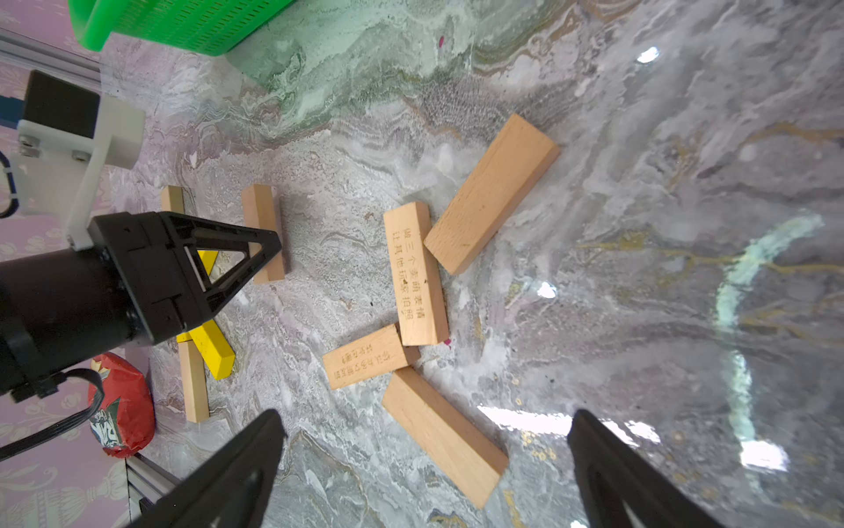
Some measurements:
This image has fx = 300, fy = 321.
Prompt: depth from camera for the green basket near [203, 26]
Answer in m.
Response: 0.244 m.

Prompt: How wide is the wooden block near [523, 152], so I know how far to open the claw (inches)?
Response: 1.0 in.

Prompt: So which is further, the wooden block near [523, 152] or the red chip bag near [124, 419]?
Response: The red chip bag.

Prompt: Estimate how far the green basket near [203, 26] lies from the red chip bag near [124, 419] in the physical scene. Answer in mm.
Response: 515 mm.

